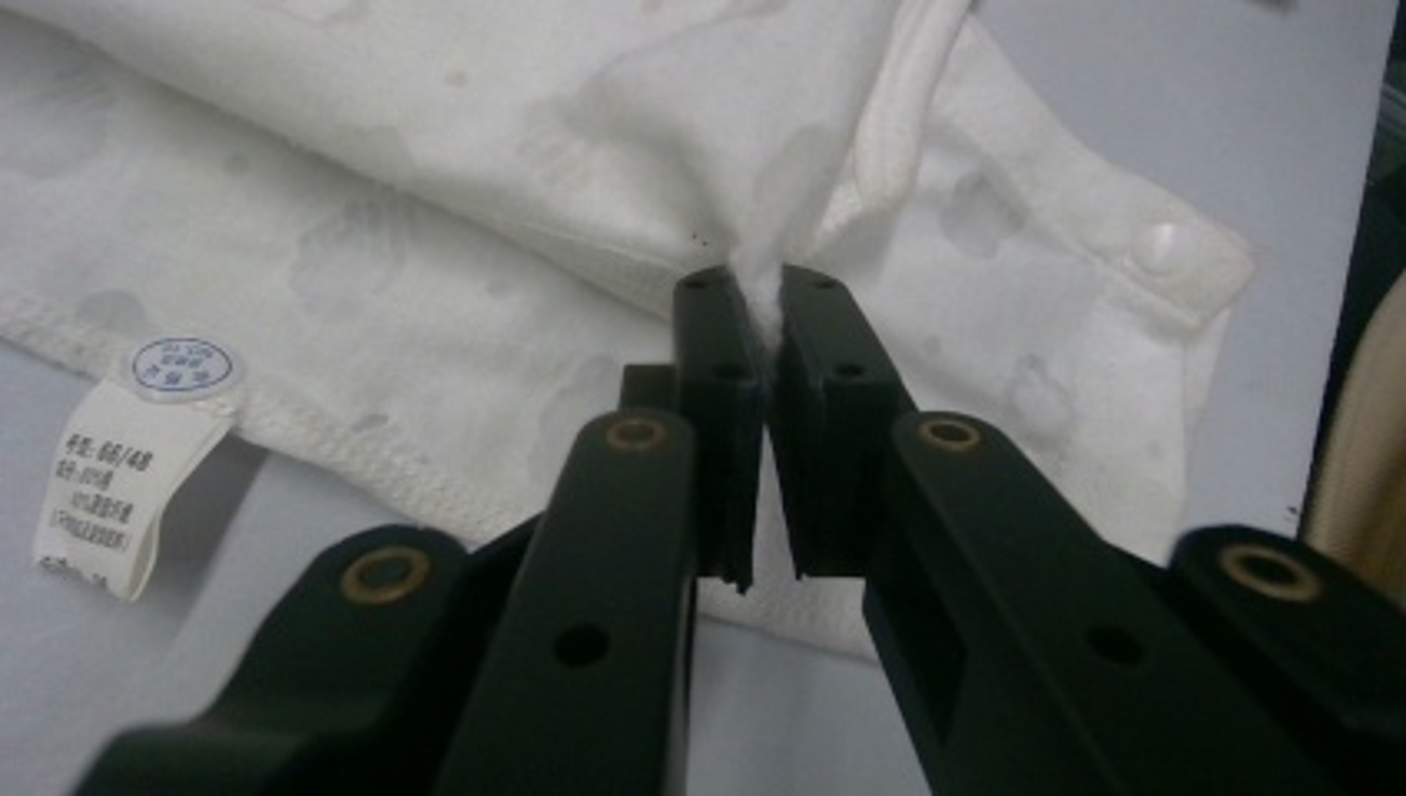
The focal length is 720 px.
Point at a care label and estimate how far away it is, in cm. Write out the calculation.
Position in the image: (127, 482)
Opposite edges: (72, 569), (196, 338)
Size in pixels = √((196 − 72)² + (569 − 338)²) = 262 px
True size ≈ 3.3 cm
Distance = focal length × true size ÷ size in pixels = 720 × 3.3 ÷ 262 = 9.1 cm
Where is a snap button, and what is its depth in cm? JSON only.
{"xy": [1158, 250], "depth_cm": 13.3}
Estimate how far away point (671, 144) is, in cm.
10.8
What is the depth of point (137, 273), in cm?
10.2
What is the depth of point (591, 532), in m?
0.06
